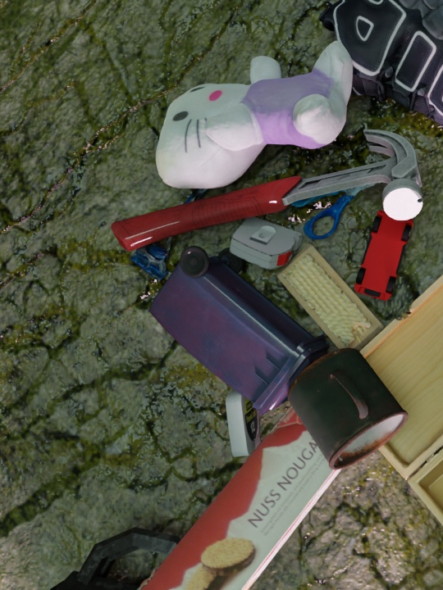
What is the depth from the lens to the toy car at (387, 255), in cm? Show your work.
Opposite edges: (393, 219), (371, 297)
True size across the line of sight ≈ 8.1 cm
Apparent size = √((393 - 371)² + (297 - 219)²) = 81 px
Focal length ≈ 750 px
Depth = focal length × true size / apparent size = 750 × 8.1 / 81 = 75.0 cm
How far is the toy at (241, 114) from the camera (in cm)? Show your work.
Opposite edges: (156, 155), (352, 77)
True size across the line of sight ≈ 20.4 cm
Apparent size = √((352 - 156)² + (155 - 77)²) = 211 px
Depth = focal length × true size / apparent size = 750 × 20.4 / 211 = 72.5 cm
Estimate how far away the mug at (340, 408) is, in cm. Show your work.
Opposite edges: (317, 358), (375, 450)
True size across the line of sight ≈ 9.7 cm
Apparent size = √((375 - 317)² + (450 - 358)²) = 109 px
Depth = focal length × true size / apparent size = 750 × 9.7 / 109 = 66.7 cm
